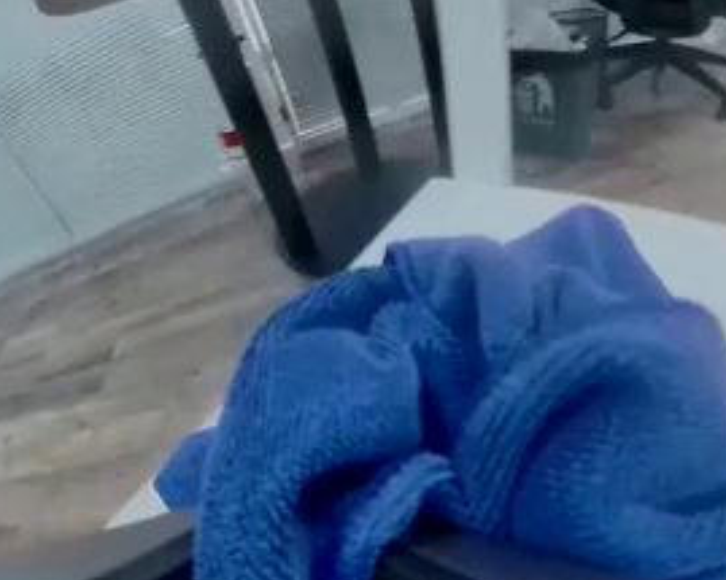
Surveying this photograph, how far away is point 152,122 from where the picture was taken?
131.8 centimetres

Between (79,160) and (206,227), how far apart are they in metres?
0.663

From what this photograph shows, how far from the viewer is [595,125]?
1151mm

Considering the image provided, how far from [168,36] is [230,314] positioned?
3.409 feet

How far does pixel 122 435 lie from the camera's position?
0.689m

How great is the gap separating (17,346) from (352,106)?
1.298 metres

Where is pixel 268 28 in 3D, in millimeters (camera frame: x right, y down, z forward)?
(-304, -923, 1255)

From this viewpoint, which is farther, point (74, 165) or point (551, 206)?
point (74, 165)

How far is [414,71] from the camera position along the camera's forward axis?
1.475 m

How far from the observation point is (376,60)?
4.663 ft

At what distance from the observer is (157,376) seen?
0.793m

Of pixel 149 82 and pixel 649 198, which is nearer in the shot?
pixel 649 198

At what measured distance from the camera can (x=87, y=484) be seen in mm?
611

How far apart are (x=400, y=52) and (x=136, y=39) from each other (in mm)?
958

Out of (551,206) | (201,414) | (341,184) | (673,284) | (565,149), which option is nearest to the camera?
(673,284)

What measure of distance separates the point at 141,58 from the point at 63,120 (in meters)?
0.392

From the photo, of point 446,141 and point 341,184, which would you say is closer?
point 446,141

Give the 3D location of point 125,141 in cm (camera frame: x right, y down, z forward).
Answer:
(-88.6, -57.9, 132.7)

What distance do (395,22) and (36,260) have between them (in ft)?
5.966

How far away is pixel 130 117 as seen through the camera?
128.2 centimetres

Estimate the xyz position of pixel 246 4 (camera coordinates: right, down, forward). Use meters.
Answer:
(-0.365, -0.988, 1.188)

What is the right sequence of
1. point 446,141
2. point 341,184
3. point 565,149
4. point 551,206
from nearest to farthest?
point 551,206 → point 446,141 → point 565,149 → point 341,184

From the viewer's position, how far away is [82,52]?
1.098m
